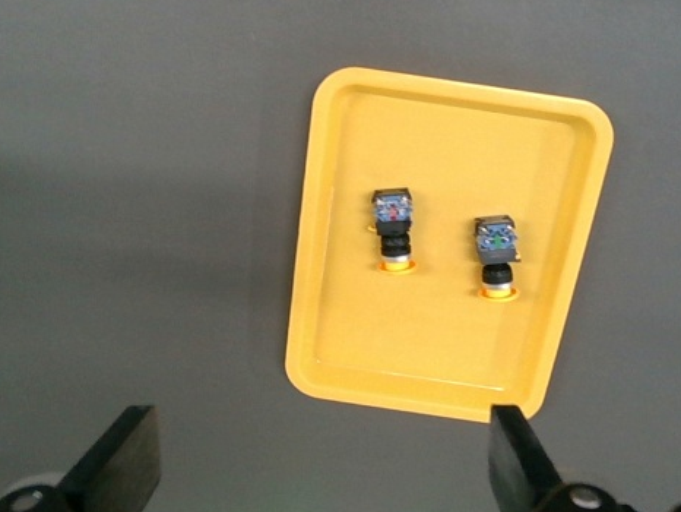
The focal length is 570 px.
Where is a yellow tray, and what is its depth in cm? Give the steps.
Pixel: (412, 341)
Opposite edges: (421, 411), (468, 84)
Size in pixels = √((468 − 421)² + (411 − 84)²) = 330 px
Actual size ≈ 33.0 cm
Depth = focal length × actual size ÷ size in pixels = 570 × 33.0 ÷ 330 = 57.0 cm
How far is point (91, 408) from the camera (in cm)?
64.2
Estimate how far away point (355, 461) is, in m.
0.641
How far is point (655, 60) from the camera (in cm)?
49.3
